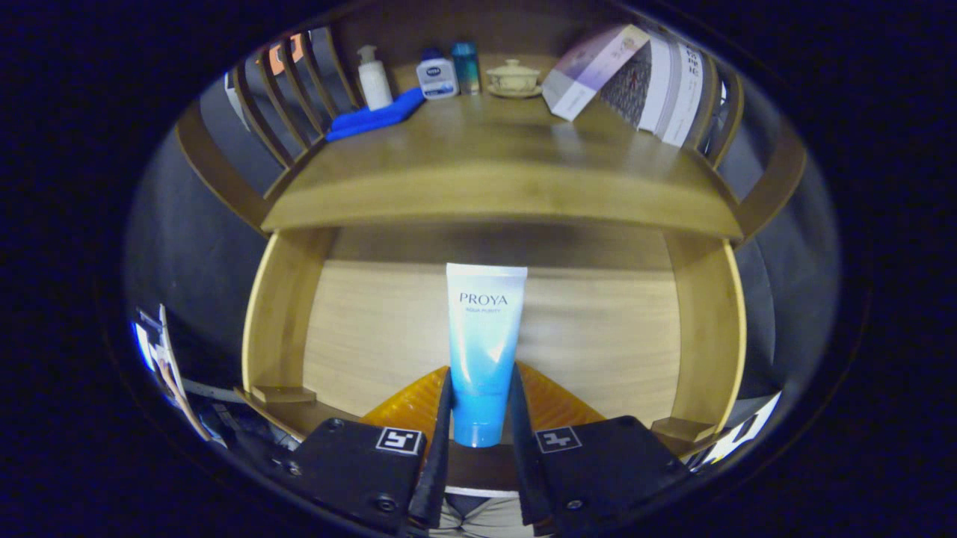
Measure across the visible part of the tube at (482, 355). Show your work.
True size ~ 3.4 cm
Edges: (450, 354), (515, 358)
Size in the image = sqrt((515 - 450)**2 + (358 - 354)**2) = 65 px
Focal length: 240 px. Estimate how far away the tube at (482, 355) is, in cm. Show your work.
Distance from the camera = focal length * true size / size in the image = 240 * 3.4 / 65 = 12.6 cm
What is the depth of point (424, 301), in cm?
27.4
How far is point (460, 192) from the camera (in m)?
0.175
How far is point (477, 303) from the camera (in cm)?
11.5
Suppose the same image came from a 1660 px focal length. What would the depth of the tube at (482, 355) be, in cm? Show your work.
Distance from the camera = focal length * true size / size in the image = 1660 * 3.4 / 65 = 86.8 cm
